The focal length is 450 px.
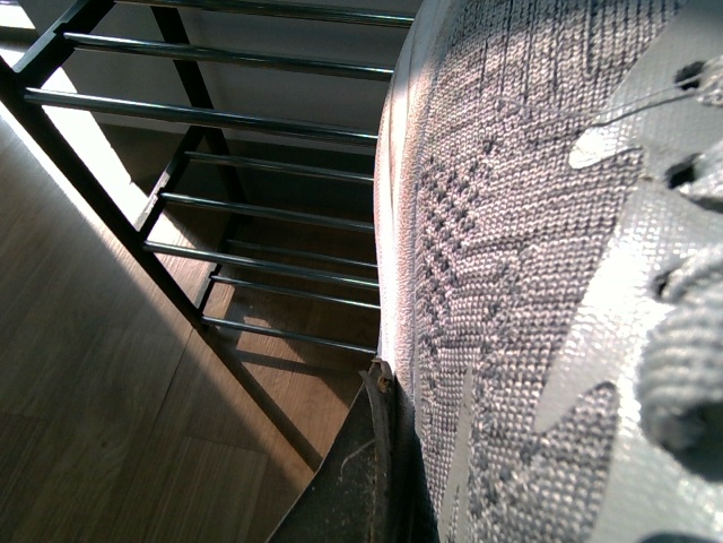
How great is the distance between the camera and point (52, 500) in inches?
22.75

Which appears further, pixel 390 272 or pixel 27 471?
pixel 27 471

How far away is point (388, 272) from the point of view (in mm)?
105

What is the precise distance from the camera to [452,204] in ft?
0.272

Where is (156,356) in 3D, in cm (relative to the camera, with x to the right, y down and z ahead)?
(-30.4, 11.7, 66.6)

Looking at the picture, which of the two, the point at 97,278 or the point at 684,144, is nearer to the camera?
the point at 684,144

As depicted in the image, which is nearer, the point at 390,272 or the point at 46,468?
the point at 390,272

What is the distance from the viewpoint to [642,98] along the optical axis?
0.064 meters

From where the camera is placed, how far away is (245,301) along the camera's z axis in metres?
0.678

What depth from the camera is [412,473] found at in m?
0.079

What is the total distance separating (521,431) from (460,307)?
0.86 inches

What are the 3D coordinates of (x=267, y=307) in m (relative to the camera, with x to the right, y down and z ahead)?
(-0.140, 0.043, 0.676)

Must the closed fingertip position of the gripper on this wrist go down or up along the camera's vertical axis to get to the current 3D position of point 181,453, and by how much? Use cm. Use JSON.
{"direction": "down", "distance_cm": 21.7}

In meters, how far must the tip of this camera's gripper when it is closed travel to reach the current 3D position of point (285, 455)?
0.566

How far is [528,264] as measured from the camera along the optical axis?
6.7 centimetres

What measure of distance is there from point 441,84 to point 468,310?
52mm

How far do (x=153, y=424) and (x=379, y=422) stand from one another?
64.8cm

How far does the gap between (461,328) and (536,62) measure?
0.156 ft

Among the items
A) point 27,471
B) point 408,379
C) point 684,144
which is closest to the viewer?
point 684,144

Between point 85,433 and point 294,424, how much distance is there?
0.287 metres

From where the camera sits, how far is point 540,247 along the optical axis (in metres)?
0.066

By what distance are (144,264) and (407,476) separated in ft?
1.323

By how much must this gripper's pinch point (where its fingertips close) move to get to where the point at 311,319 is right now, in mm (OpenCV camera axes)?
(-83, 40, 567)

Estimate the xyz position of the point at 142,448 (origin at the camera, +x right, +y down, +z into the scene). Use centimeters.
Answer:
(-29.8, 23.2, 61.0)

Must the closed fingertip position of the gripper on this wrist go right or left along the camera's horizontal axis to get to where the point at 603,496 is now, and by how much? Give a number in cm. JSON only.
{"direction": "right", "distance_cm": 1.9}

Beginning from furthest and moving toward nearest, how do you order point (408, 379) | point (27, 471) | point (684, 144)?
point (27, 471), point (408, 379), point (684, 144)

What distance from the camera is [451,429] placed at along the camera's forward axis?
7.1 centimetres
